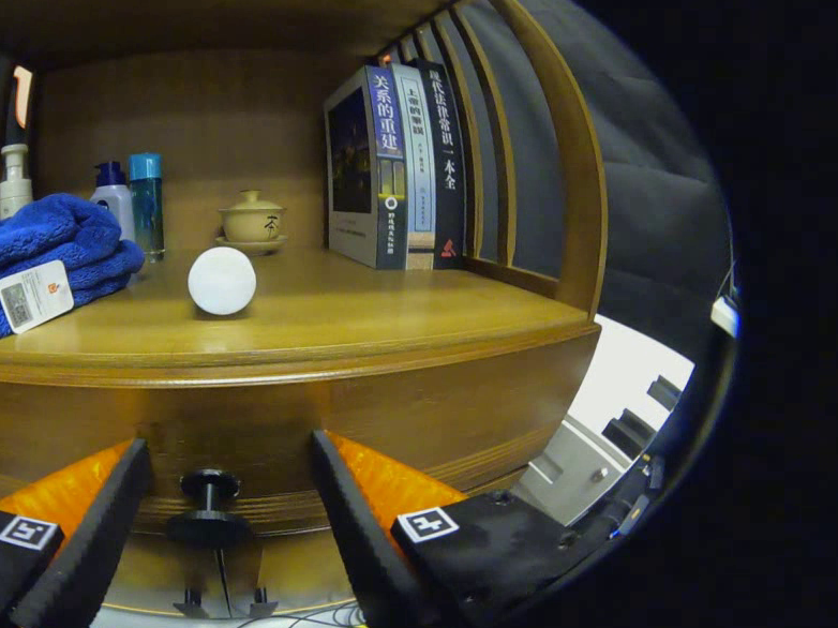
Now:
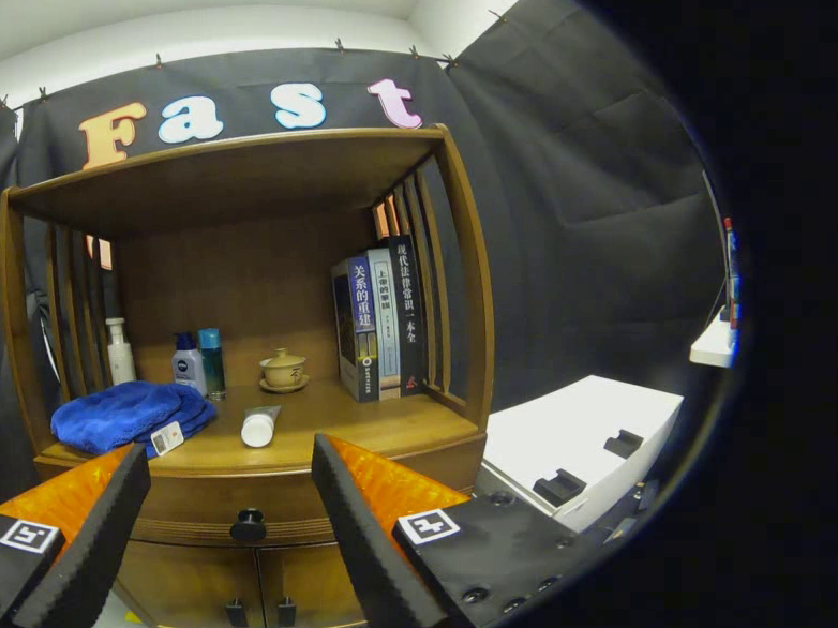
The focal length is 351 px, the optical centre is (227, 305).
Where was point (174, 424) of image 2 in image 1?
[53, 267]
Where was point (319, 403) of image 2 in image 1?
[306, 272]
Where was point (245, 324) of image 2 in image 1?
[199, 164]
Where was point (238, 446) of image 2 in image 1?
[182, 314]
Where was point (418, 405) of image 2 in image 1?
[467, 280]
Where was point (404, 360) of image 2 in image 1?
[441, 213]
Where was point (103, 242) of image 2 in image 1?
[23, 71]
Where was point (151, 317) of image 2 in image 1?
[69, 160]
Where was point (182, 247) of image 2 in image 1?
[124, 72]
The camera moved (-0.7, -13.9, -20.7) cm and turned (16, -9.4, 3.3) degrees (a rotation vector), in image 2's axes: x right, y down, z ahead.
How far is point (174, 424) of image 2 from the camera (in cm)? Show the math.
In image 1: (53, 267)
Lens distortion: too large to triangulate
Depth by eye ≈ 42.7 cm
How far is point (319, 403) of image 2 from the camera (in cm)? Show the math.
In image 1: (306, 272)
Lens distortion: too large to triangulate
Depth by eye ≈ 55.4 cm
